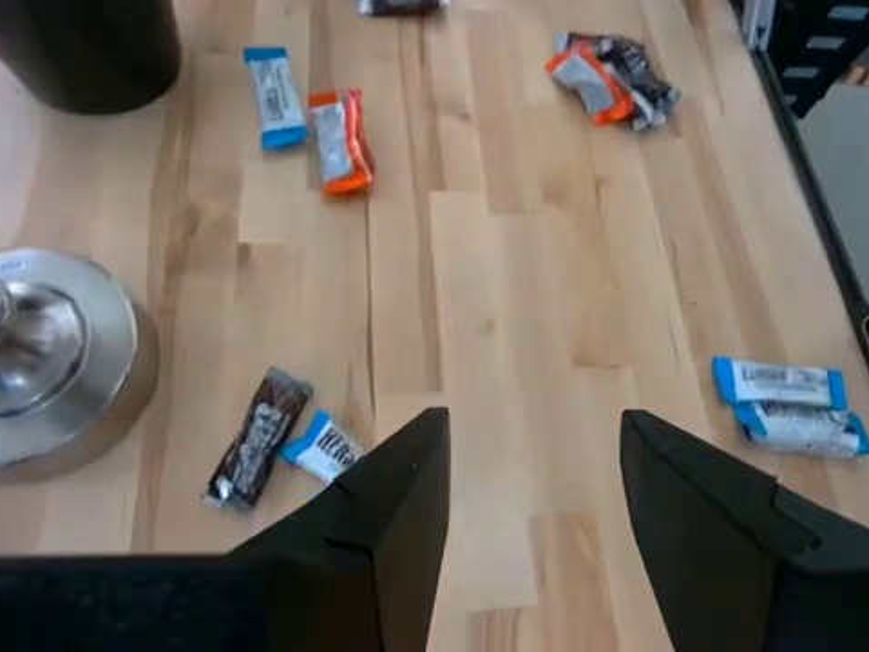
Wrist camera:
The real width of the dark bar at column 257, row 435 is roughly 1.0 inches.
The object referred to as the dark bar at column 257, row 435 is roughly 3.1 inches long.
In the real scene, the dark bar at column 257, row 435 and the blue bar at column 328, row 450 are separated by 1.6 inches, point to point.
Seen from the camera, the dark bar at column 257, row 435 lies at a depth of 13.0 inches.
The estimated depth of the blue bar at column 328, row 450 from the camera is 13.1 inches.
